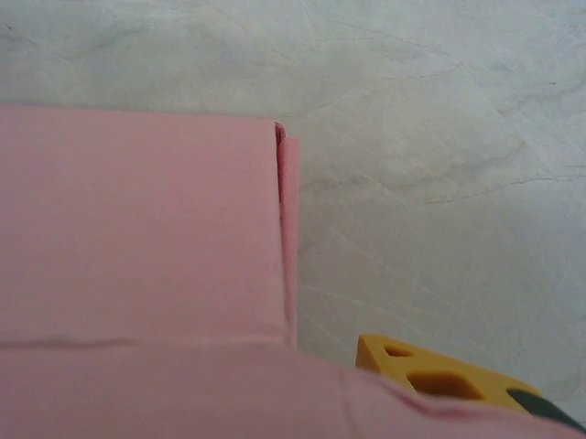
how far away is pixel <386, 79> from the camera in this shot Estimated at 19.9 cm.
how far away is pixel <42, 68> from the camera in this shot Estimated at 16.7 cm.
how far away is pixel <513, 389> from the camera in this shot Estimated at 6.3 cm.
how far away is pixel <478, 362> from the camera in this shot Estimated at 15.4 cm.
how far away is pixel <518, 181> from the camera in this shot Estimated at 19.0 cm.
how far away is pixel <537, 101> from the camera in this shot Estimated at 21.3 cm.
